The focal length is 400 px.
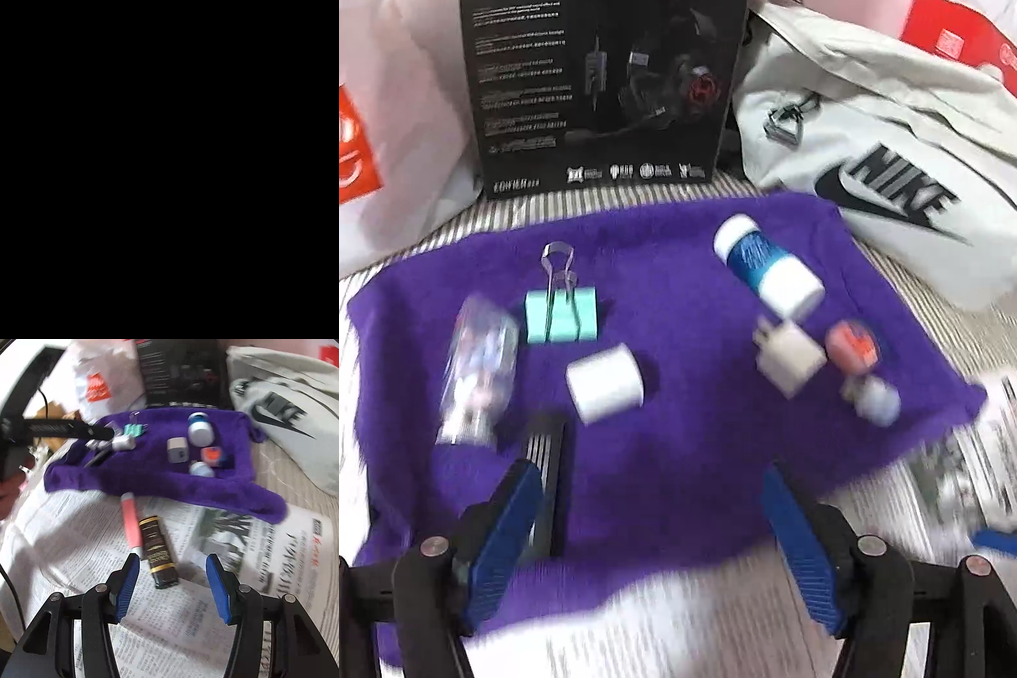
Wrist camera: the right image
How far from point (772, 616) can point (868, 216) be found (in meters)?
0.31

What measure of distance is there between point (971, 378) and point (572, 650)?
331mm

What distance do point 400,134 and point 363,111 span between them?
0.04m

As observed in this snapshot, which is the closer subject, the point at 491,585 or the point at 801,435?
the point at 491,585

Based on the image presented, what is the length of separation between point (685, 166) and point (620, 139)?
0.220 feet

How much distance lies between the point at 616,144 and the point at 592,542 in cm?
29.3

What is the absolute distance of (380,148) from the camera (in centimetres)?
17.3

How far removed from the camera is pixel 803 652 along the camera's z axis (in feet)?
0.47

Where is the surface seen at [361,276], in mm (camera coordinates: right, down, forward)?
(-256, -56, 245)

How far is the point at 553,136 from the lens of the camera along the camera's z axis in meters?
0.28

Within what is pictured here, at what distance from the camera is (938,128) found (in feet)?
0.81

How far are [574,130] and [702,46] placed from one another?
0.402ft

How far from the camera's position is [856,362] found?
0.23m

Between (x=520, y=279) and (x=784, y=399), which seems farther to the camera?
(x=520, y=279)

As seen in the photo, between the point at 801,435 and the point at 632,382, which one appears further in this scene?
the point at 801,435

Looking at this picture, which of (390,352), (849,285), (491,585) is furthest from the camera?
(849,285)

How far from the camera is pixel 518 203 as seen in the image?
0.31m

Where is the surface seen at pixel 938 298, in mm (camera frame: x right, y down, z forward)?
(250, -43, 319)

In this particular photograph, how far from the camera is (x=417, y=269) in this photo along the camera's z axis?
0.698ft

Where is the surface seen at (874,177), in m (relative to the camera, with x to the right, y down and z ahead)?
(0.164, -0.135, 0.282)

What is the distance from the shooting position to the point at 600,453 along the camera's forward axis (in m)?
0.19

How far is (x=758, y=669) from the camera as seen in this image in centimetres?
13.6

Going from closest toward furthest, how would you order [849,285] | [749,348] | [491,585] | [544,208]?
[491,585] < [749,348] < [849,285] < [544,208]
